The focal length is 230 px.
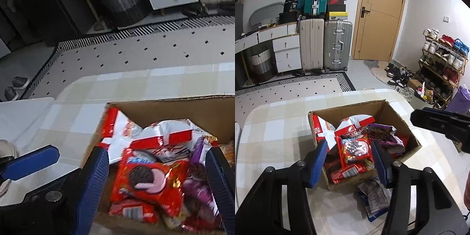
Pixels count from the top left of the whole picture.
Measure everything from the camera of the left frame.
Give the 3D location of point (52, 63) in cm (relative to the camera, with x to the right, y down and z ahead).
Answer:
(-62.8, -49.4, 204.1)

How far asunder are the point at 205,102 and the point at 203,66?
0.680 feet

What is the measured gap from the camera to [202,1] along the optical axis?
4.657 feet

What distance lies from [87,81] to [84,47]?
142.5 centimetres

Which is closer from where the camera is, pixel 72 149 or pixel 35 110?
pixel 72 149

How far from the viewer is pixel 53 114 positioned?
0.585 metres

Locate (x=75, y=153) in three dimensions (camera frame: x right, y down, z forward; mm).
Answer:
(-88, 74, 459)

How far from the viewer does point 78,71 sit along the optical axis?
1.696 metres

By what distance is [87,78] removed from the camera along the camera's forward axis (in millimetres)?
623

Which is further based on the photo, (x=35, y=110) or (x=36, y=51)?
(x=36, y=51)

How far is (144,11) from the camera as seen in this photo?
178.0cm

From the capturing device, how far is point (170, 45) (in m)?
1.388

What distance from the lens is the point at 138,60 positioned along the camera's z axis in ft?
4.703

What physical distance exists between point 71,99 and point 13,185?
0.265 m

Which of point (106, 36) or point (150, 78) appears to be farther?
point (106, 36)

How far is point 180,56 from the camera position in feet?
4.202

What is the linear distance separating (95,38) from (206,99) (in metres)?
1.857
